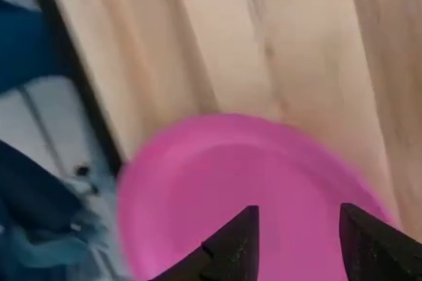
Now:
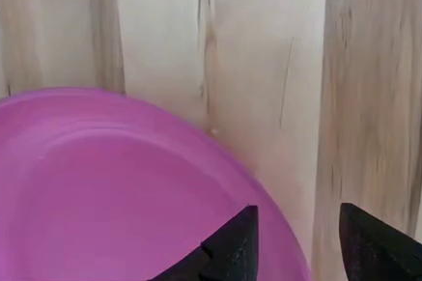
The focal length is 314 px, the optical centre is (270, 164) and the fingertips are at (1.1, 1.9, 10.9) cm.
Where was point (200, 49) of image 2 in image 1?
[263, 63]
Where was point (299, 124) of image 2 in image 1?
[357, 98]
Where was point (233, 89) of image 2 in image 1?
[296, 86]
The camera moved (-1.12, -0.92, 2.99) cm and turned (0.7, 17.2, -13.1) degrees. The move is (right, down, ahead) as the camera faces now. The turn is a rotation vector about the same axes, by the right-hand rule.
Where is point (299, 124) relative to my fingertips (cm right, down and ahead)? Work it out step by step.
In image 1: (357, 98)
Lens distortion: small
Corrected for the turn = (357, 98) rotated by (-0.7, -17.2, 13.1) degrees = (273, 115)
Disparity in x = 273 - 299 = -26 px
Pixels from centre = 273 - 270 = 3 px
Depth = (focal length × move right - pixels from centre × move ahead) / disparity = (314 × (-1.12) - 3 × 2.99) / (-26) = (-351.68 - 8.97) / (-26) = -360.65 / (-26) = 13.9 cm
Right of the camera = (x - centre x) × depth / focal length = (299 - 270) × 13.9 / 314 = 1.3 cm
Down from the camera = (y - centre y) × depth / focal length = (124 - 164) × 13.9 / 314 = -1.8 cm
From the fingertips = (right, down, depth) - fingertips = (1.3, -1.8, 13.9) - (1.1, 1.9, 10.9) = (0.2, -3.7, 3.0) cm
Would closing now pinch that exact spot? no
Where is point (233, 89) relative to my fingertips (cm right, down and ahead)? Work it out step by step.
In image 1: (296, 86)
Lens distortion: small
Corrected for the turn = (296, 86) rotated by (-0.7, -17.2, 13.1) degrees = (219, 86)
Disparity in x = 219 - 233 = -14 px
Pixels from centre = 219 - 270 = -51 px
Depth = (focal length × move right - pixels from centre × move ahead) / disparity = (314 × (-1.12) - (-51) × 2.99) / (-14) = (-351.68 - (-152.49)) / (-14) = -199.19 / (-14) = 14.2 cm
Right of the camera = (x - centre x) × depth / focal length = (233 - 270) × 14.2 / 314 = -1.7 cm
Down from the camera = (y - centre y) × depth / focal length = (89 - 164) × 14.2 / 314 = -3.4 cm
From the fingertips = (right, down, depth) - fingertips = (-1.7, -3.4, 14.2) - (1.1, 1.9, 10.9) = (-2.8, -5.3, 3.3) cm
Would closing now pinch that exact spot? no
